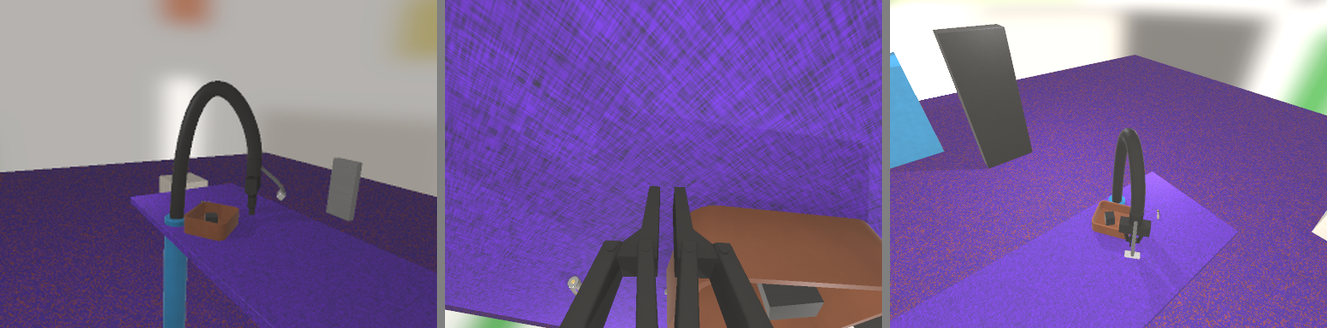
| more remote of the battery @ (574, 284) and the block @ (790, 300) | battery |
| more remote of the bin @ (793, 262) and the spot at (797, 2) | bin @ (793, 262) |
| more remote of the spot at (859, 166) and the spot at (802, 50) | spot at (859, 166) |
